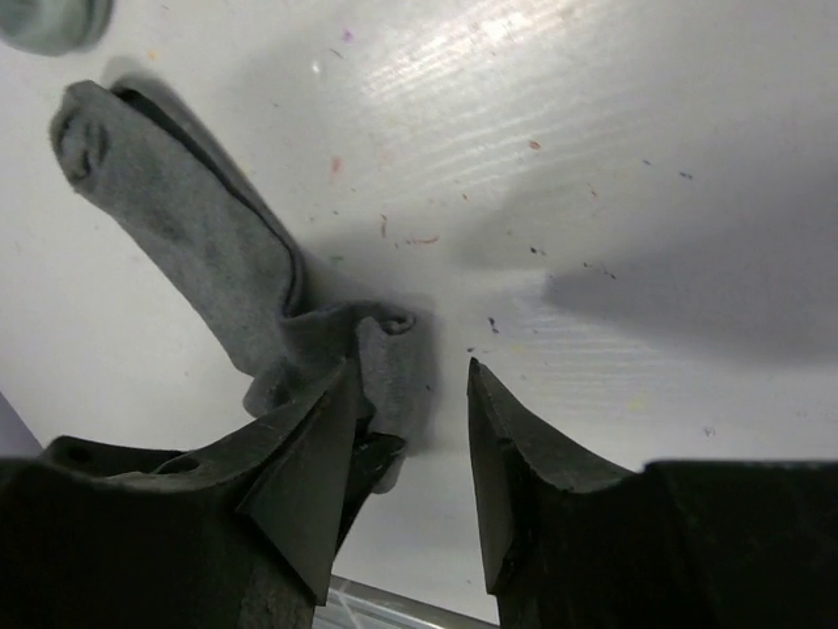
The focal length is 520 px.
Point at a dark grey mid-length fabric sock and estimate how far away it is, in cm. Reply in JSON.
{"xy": [132, 151], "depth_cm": 21.6}
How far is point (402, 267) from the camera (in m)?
0.19
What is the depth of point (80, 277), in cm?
32.8
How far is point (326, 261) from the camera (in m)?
0.21
